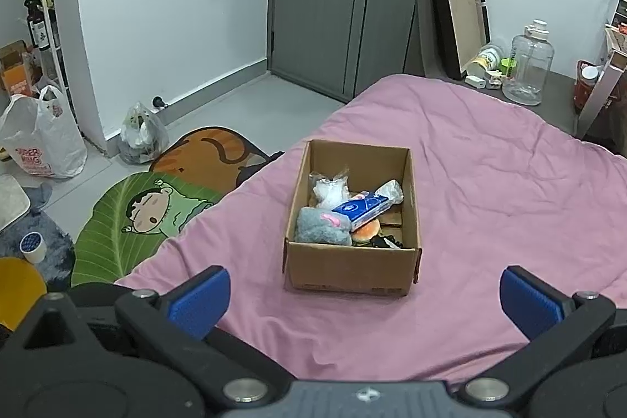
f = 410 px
in the photo, does the cardboard box near [352, 270] have to go down or up to get to the blue tissue pack? Answer in JSON. Answer: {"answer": "up"}
Work out the camera-relative left/right, up/down and forward/back move that takes the blue tissue pack near [366, 206] to the spot where the grey plush near [320, 227] is. [m] Use signs: + is right and up and forward. Answer in JSON. Answer: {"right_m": -0.052, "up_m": -0.016, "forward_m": -0.087}
